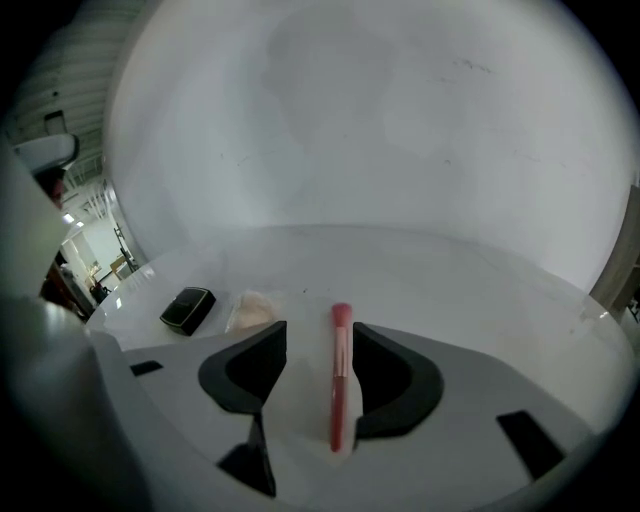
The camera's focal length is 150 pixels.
**Question:** Can you tell how far the point at (311,287) is from the camera?
**Answer:** 0.200 metres.

**Question:** Can you tell how far the point at (220,219) is from the camera?
**Answer:** 0.459 metres.

**Question:** Can you tell how far the point at (377,213) is from the camera?
**Answer:** 0.294 metres.

**Question:** Can you tell how far the point at (180,296) is from the camera?
**Answer:** 0.179 metres.

**Question:** Can you tell how far the point at (266,182) is from the camera?
**Answer:** 0.333 metres.

**Question:** Can you tell how far the point at (447,295) is from the camera?
**Answer:** 0.156 metres.

**Question:** What is the distance between the camera and the point at (401,305)?
**Answer:** 0.157 metres.

